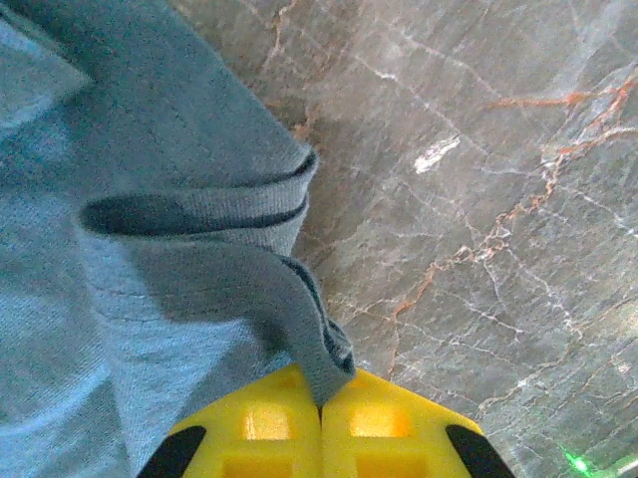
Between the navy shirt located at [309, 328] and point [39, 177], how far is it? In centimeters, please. About 5.7 cm apart.
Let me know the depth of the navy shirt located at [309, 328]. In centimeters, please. 7.7 cm, roughly.
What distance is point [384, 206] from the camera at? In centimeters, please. 8.6 cm.
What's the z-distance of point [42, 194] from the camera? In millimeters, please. That's 72 mm.
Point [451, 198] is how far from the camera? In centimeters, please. I'd estimate 8.8 cm.
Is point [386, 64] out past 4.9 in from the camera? no
